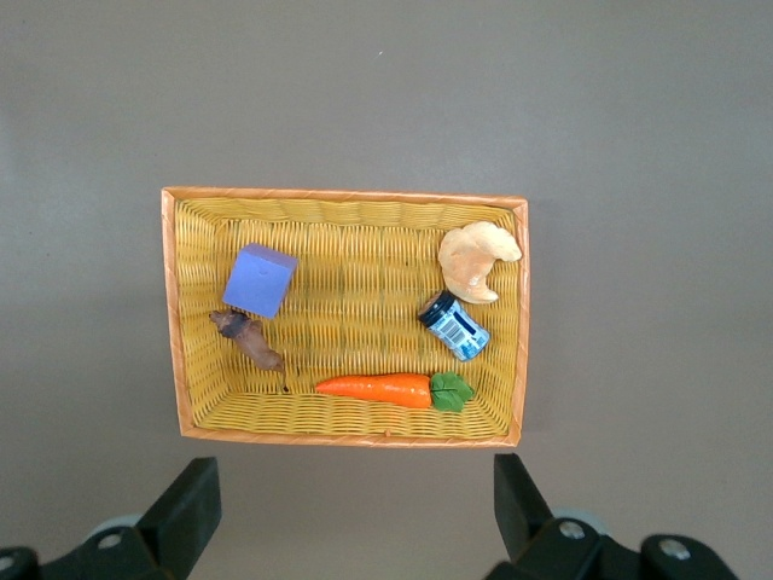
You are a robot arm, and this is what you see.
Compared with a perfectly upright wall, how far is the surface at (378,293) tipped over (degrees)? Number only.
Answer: 90
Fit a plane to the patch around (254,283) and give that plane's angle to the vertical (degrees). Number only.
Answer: 88
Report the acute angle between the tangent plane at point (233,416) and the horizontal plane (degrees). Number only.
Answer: 64
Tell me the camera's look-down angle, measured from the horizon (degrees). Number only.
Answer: 83
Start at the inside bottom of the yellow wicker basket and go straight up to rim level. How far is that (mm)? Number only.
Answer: 66
